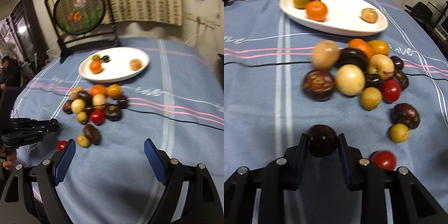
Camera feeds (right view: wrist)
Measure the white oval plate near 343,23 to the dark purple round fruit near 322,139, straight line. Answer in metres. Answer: It's about 0.249 metres.
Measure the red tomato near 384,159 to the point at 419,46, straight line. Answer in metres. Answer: It's about 0.340 metres.
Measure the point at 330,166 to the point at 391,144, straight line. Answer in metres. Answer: It's about 0.085 metres.
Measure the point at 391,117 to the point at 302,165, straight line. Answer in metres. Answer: It's about 0.142 metres.
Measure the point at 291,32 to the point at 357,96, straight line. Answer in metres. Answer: It's about 0.168 metres.
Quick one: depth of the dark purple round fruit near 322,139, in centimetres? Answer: Its depth is about 11.2 centimetres.
